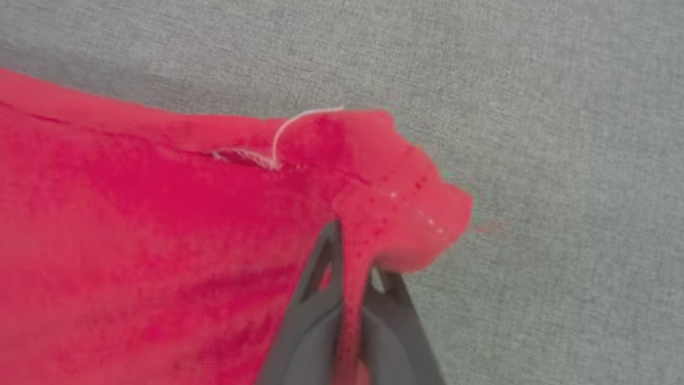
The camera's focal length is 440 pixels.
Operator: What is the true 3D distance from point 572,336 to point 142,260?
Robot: about 16.5 cm
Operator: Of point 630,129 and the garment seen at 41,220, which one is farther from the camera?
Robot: point 630,129
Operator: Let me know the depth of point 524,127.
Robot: about 18.8 cm
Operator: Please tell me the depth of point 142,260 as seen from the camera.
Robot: about 16.3 cm
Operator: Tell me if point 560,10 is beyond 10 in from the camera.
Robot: no
